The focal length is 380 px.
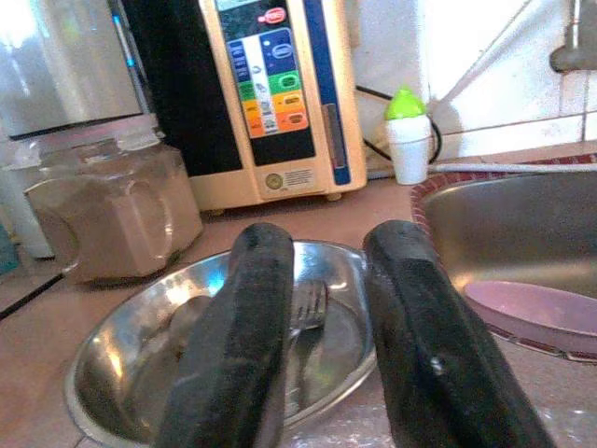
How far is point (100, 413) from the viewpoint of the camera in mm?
173

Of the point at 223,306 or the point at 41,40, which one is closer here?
the point at 223,306

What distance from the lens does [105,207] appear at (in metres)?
0.312

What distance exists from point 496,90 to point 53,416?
1.872ft

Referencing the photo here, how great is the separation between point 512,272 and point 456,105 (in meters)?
0.234

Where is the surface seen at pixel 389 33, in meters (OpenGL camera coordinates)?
(0.113, 0.255, -0.495)

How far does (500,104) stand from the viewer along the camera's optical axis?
50.3cm

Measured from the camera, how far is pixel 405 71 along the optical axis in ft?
1.663

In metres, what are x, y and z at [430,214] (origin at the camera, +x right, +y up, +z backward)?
(0.146, 0.012, -0.434)

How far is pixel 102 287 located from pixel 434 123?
17.48 inches

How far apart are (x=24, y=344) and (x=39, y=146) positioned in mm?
157

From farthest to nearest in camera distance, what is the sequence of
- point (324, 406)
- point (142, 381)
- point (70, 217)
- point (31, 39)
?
point (70, 217) > point (31, 39) > point (142, 381) > point (324, 406)

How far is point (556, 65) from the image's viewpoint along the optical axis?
475 millimetres

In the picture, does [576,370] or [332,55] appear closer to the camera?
[576,370]

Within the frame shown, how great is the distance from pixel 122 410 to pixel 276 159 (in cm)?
28.5

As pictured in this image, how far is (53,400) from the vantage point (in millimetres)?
218

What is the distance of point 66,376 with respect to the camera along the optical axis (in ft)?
0.603

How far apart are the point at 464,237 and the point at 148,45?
0.422m

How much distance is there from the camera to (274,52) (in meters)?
0.375

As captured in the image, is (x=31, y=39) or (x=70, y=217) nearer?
(x=31, y=39)

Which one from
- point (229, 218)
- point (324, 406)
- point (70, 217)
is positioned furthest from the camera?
point (229, 218)

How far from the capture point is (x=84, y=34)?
30.4 cm

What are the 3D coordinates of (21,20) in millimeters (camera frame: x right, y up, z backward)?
(-207, 150, -272)
